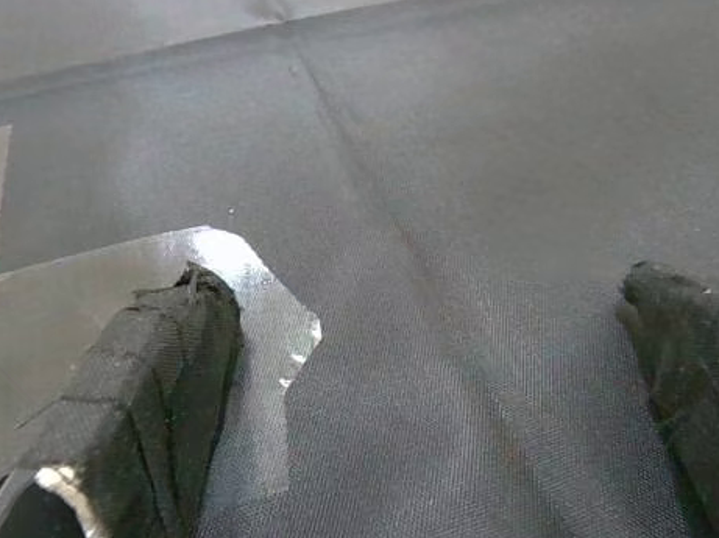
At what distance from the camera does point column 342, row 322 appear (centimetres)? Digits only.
11.0

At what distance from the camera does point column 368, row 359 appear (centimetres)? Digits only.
10.5

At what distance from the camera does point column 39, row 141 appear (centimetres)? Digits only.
14.8

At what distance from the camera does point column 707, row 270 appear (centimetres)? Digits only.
11.1

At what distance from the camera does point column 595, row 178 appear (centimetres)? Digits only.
12.8

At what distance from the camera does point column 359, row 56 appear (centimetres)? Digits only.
16.3

